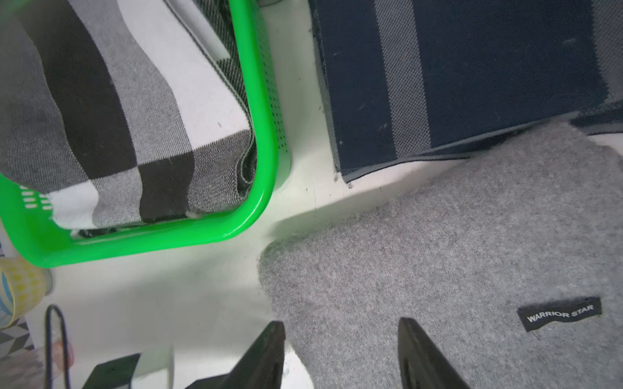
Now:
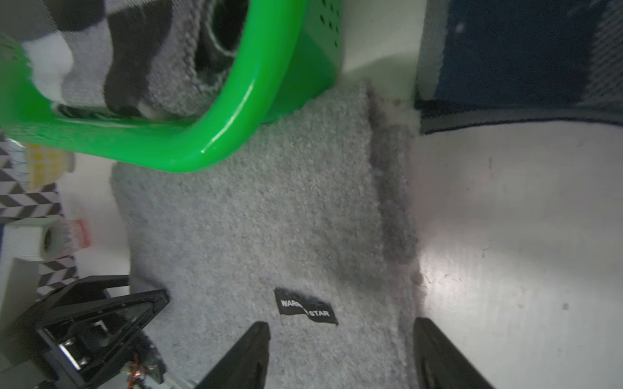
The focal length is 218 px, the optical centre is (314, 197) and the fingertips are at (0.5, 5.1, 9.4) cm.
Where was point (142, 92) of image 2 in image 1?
[183, 205]
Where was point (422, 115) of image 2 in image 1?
[342, 175]
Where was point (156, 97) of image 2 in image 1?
[195, 206]
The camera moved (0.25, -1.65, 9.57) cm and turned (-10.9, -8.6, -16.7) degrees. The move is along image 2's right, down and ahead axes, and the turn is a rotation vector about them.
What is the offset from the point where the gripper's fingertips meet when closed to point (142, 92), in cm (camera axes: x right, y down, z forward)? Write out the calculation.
Match in image 1: (183, 205)
Lens distortion: small
Without the rotation = (183, 205) rotated by (10.9, 8.6, 16.7) degrees = (230, 133)
Parallax in x = 230 - 142 = 88 px
Pixels from centre = 230 - 314 = -84 px
Depth = (focal length × move right - pixels from centre × move ahead) / parallax = (218 × 0.25 - (-84) × 9.57) / 88 = (54.5 - (-803.88)) / 88 = 858.38 / 88 = 9.8 cm
Right of the camera ≈ -7.7 cm
Down from the camera ≈ -4.4 cm
From the fingertips = (right, down, depth) - fingertips = (-7.7, -4.4, 9.8) - (0.5, 5.1, 9.4) = (-8.2, -9.5, 0.4) cm
Would the fingertips close on that exact spot? no
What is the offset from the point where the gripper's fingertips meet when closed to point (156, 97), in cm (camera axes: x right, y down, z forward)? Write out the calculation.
Match in image 1: (195, 206)
Lens distortion: small
Without the rotation = (195, 206) rotated by (10.9, 8.6, 16.7) degrees = (240, 137)
Parallax in x = 240 - 156 = 84 px
Pixels from centre = 240 - 314 = -74 px
Depth = (focal length × move right - pixels from centre × move ahead) / parallax = (218 × 0.25 - (-74) × 9.57) / 84 = (54.5 - (-708.18)) / 84 = 762.68 / 84 = 9.1 cm
Right of the camera ≈ -6.6 cm
Down from the camera ≈ -3.9 cm
From the fingertips = (right, down, depth) - fingertips = (-6.6, -3.9, 9.1) - (0.5, 5.1, 9.4) = (-7.1, -9.0, -0.3) cm
Would the fingertips close on that exact spot? no
